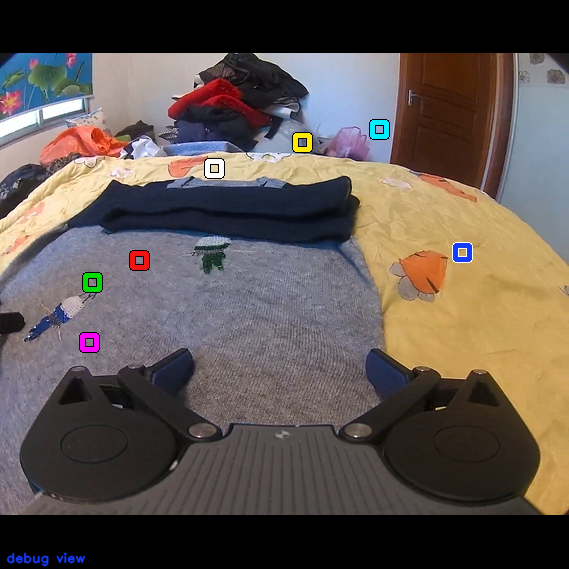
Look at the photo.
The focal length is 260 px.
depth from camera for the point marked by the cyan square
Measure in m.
Roughly 1.794 metres.
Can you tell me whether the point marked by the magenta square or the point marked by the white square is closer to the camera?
It looks like the point marked by the magenta square is nearer.
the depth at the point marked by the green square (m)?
About 0.196 metres from the camera.
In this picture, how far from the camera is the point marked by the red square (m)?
0.222 metres.
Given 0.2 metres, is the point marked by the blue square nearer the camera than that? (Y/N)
N.
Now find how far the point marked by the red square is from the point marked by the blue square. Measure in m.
Somewhere around 0.343 metres.
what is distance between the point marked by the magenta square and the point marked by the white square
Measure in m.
Straight line: 0.438 metres.
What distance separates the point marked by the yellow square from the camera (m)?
Looks like 1.620 metres.
